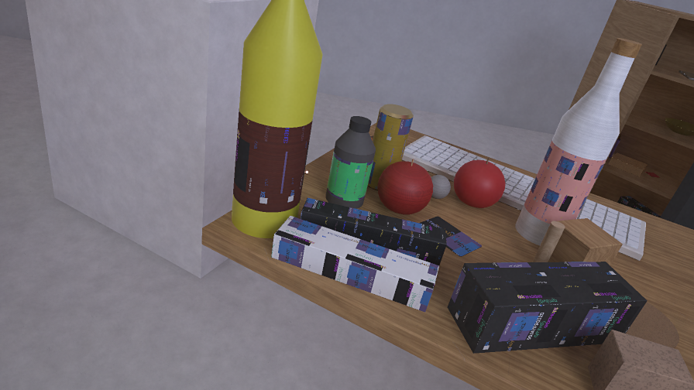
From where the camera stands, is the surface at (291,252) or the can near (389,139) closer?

surface at (291,252)

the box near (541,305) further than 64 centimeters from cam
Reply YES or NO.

NO

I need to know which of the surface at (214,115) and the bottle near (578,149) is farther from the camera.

surface at (214,115)

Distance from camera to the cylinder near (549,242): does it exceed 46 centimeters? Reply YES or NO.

YES

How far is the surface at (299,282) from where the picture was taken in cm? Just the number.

55.9

